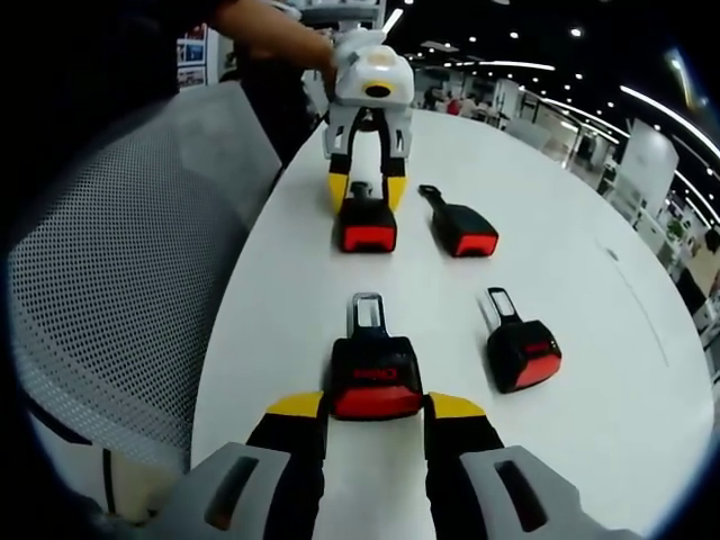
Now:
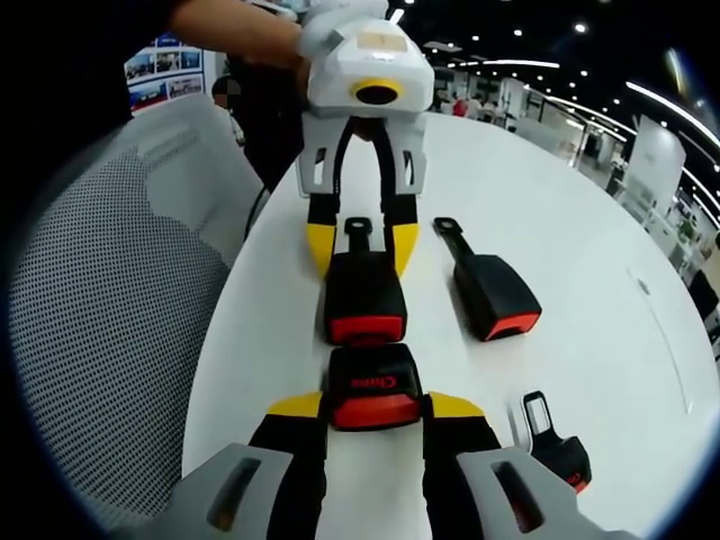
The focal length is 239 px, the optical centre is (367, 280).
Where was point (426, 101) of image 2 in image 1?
[409, 96]
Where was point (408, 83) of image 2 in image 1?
[397, 85]
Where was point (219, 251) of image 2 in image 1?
[242, 209]
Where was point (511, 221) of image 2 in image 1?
[484, 192]
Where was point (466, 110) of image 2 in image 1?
[460, 109]
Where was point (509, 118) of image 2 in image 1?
[502, 118]
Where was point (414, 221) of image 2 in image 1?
[403, 175]
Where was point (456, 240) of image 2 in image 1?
[435, 199]
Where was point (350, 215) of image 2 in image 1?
[355, 180]
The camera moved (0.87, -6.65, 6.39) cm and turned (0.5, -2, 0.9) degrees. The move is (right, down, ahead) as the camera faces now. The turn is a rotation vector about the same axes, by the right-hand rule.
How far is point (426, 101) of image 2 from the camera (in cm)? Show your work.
Same point in image 1: (409, 96)
Lens distortion: too large to triangulate
Depth: about 11.7 cm
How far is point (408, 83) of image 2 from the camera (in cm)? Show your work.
Same point in image 1: (397, 85)
Lens distortion: too large to triangulate
Depth: about 10.0 cm
